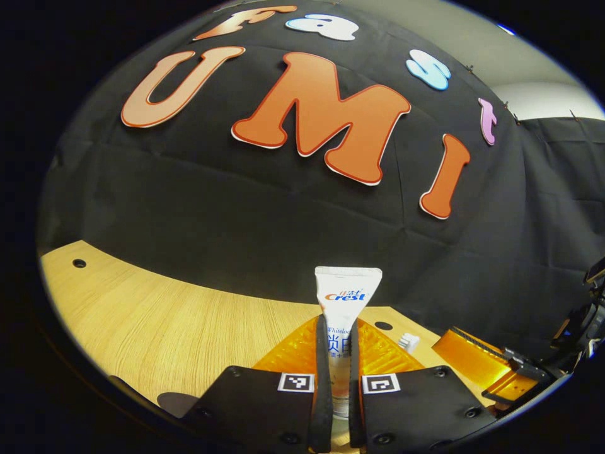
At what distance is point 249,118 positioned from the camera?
1.279 feet

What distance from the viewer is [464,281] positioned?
2.198 feet

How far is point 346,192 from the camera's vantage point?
48.6cm

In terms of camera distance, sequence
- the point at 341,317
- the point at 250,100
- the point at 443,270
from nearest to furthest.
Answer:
the point at 341,317 < the point at 250,100 < the point at 443,270

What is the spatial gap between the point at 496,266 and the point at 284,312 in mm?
971

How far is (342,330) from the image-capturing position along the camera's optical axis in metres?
0.11

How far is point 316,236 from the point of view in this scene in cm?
50.5

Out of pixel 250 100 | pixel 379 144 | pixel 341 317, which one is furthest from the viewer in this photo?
pixel 379 144

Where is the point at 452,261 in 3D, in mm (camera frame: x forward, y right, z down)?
(632, 590, 160)

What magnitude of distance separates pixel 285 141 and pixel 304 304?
52.2cm

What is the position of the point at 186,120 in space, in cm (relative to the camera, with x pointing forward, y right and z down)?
(35.7, -29.2, -28.3)

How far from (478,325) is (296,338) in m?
1.24

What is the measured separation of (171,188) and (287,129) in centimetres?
31.1

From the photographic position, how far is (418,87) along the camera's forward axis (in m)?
0.43

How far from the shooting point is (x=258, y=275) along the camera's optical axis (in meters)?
0.51

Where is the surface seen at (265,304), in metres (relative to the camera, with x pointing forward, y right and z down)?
(0.535, -0.113, 0.250)

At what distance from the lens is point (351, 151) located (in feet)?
1.49

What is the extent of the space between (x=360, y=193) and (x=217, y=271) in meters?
0.43

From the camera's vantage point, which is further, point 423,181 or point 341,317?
point 423,181

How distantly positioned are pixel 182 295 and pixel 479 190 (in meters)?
1.12

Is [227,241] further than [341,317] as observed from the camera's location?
Yes

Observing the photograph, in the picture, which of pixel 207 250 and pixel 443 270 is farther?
pixel 443 270

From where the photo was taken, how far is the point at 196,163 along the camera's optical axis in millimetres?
397
